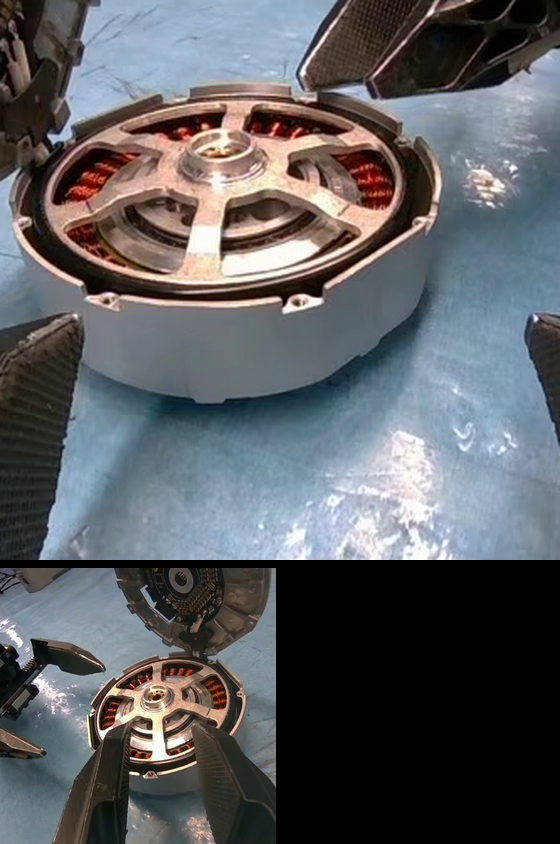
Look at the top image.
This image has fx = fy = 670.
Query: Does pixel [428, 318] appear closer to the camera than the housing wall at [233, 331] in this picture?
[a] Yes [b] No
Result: b
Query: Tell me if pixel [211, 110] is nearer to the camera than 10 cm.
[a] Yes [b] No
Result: b
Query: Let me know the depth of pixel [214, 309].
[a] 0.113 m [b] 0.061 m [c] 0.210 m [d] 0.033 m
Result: a
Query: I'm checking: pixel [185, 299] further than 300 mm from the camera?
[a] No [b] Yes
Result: a
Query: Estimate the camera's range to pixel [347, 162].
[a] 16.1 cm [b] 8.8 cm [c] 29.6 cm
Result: a
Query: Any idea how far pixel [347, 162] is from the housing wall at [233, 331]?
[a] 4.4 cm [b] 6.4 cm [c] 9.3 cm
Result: b
